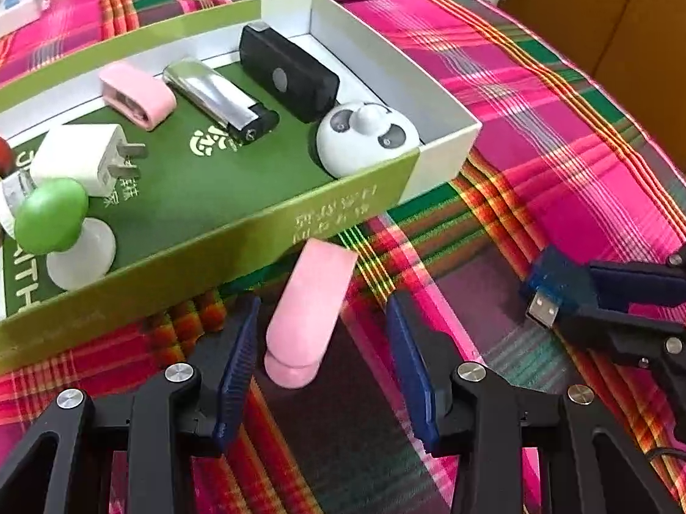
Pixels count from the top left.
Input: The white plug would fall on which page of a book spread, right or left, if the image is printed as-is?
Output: left
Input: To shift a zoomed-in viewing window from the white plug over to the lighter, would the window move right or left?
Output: right
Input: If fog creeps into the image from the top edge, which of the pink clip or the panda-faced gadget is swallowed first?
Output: the panda-faced gadget
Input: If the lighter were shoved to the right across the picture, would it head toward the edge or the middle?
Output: the middle
